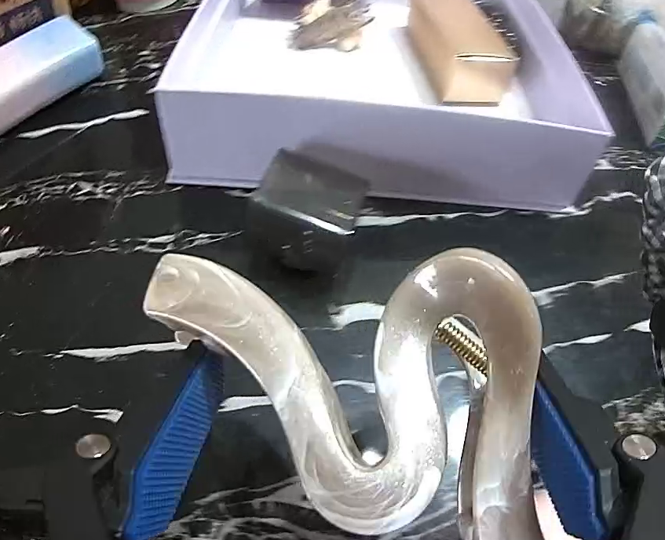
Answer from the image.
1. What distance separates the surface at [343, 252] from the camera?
Approx. 0.195 m
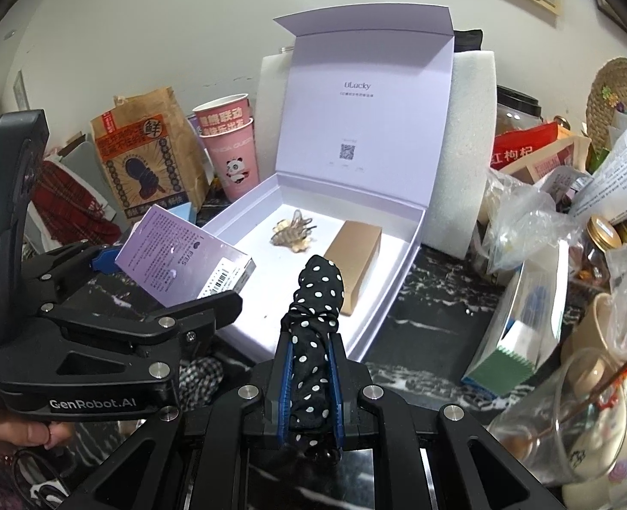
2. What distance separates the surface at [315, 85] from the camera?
Approx. 0.304 m
